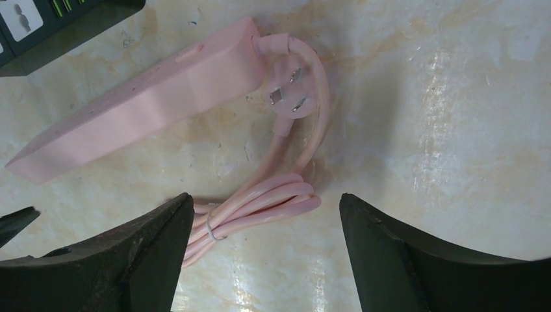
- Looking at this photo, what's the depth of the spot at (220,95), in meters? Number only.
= 0.15
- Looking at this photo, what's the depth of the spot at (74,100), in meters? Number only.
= 0.24
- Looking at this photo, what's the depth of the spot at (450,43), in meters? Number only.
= 0.15
